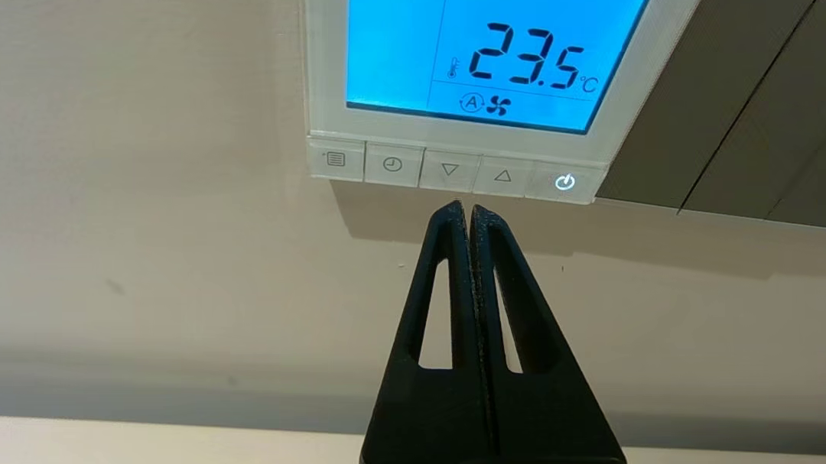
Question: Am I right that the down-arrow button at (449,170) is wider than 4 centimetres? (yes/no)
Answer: No

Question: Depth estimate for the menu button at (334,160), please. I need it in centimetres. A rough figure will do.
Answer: 14 centimetres

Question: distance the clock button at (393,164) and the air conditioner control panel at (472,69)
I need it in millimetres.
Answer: 36 millimetres

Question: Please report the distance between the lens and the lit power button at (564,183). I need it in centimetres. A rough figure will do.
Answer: 15 centimetres

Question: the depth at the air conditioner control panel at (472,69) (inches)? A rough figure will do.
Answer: 5 inches

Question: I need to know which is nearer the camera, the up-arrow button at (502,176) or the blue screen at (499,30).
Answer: The blue screen

